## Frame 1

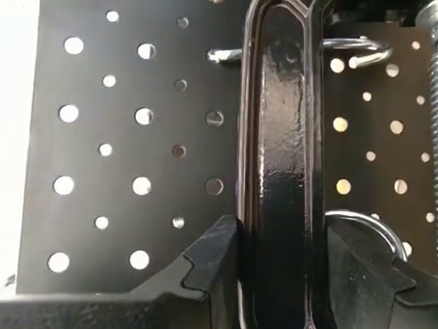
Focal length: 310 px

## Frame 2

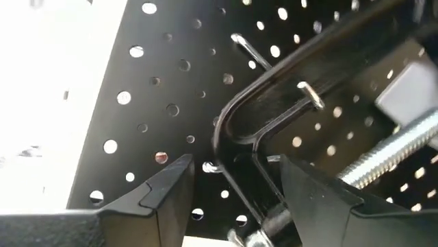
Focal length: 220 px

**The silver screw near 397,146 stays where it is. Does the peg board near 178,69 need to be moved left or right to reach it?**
right

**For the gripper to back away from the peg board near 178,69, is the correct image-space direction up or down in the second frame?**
down

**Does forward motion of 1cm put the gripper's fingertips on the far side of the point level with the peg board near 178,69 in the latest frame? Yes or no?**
no

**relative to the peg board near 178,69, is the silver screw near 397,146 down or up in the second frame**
down

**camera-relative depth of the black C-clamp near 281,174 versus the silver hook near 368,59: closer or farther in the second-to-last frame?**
closer

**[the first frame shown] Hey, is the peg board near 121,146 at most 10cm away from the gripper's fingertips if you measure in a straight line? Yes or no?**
yes

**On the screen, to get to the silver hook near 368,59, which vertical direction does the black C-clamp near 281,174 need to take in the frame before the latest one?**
up

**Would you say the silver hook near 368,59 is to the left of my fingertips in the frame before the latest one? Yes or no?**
no

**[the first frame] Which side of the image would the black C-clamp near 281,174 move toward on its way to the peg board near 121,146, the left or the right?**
left

